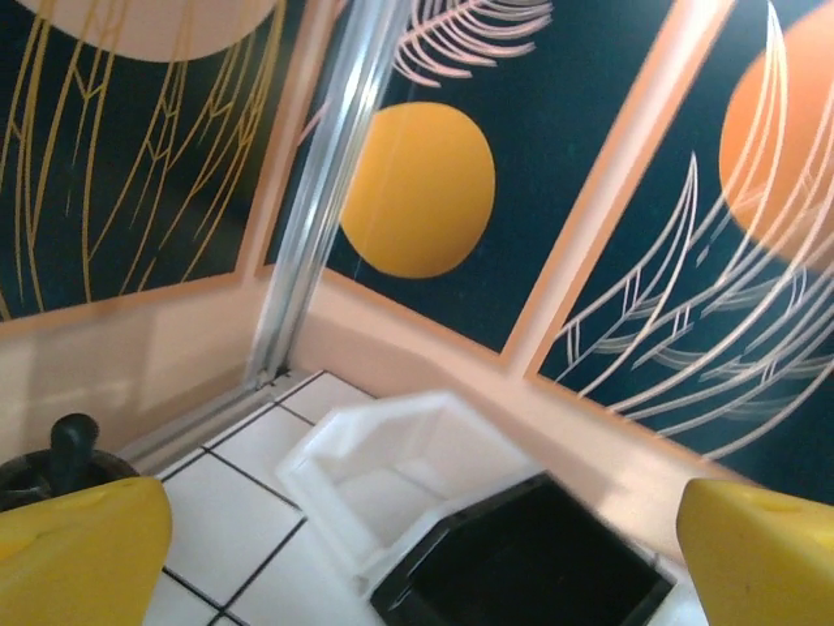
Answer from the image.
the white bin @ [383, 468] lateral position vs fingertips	left by 3.2 cm
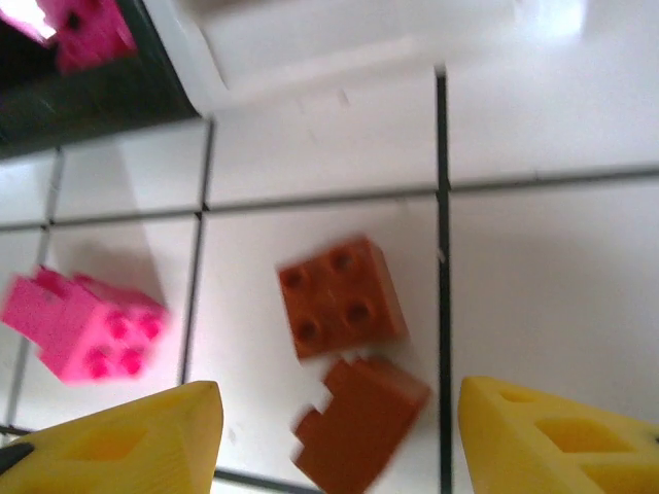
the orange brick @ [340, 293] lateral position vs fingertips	right by 0.1 cm
